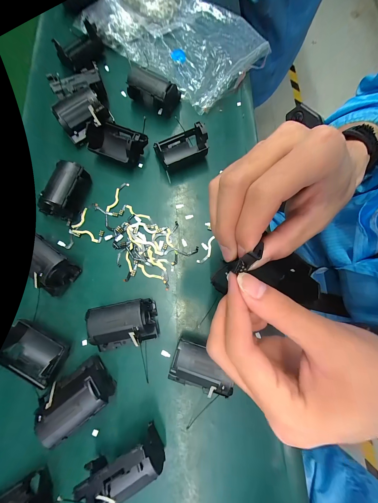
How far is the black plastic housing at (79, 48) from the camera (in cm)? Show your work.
Opposite edges: (59, 61), (99, 37)
Actual size ≈ 7.5 cm
Apparent size = √((99 − 59)² + (61 − 37)²) = 47 px
Focal length ≈ 200 px
Depth = focal length × actual size ÷ apparent size = 200 × 7.5 ÷ 47 = 31.9 cm
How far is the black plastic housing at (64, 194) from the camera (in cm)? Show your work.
Opposite edges: (75, 162), (55, 217)
Actual size ≈ 7.8 cm
Apparent size = √((75 − 55)² + (217 − 162)²) = 59 px
Depth = focal length × actual size ÷ apparent size = 200 × 7.8 ÷ 59 = 26.4 cm
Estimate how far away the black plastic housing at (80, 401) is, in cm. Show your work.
Opposite edges: (34, 432), (108, 371)
Actual size ≈ 10.1 cm
Apparent size = √((108 − 34)² + (432 − 371)²) = 96 px
Depth = focal length × actual size ÷ apparent size = 200 × 10.1 ÷ 96 = 21.0 cm
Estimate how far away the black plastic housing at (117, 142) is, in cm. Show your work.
Opposite edges: (86, 132), (143, 153)
Actual size ≈ 8.7 cm
Apparent size = √((143 − 86)² + (153 − 132)²) = 61 px
Depth = focal length × actual size ÷ apparent size = 200 × 8.7 ÷ 61 = 28.5 cm
